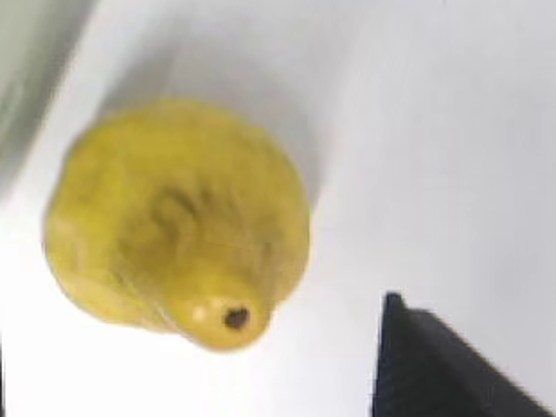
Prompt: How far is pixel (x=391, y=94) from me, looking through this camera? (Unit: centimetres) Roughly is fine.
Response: Estimated at 27 cm.

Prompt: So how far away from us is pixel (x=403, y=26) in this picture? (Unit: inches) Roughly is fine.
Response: Roughly 11 in.

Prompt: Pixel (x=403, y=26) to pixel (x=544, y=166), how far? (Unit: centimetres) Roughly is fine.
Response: I get 6 cm.

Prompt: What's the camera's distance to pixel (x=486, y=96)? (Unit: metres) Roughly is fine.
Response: About 0.28 m.

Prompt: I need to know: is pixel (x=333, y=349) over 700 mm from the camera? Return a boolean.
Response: False

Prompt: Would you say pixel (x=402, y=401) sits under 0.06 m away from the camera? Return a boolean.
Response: False

